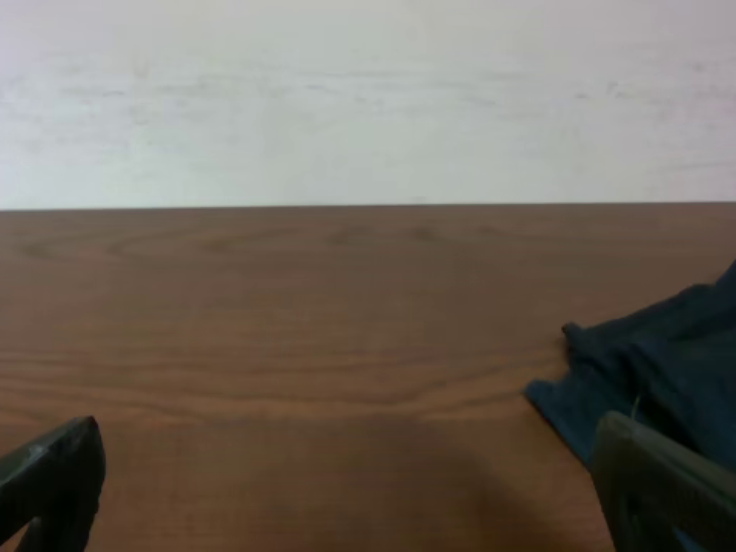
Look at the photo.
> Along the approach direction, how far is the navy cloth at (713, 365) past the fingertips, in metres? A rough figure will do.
0.21 m
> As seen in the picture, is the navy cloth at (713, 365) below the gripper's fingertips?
no
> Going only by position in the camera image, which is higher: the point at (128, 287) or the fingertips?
the point at (128, 287)
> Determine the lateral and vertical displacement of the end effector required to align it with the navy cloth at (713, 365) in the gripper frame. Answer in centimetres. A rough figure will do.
right 25 cm, down 12 cm
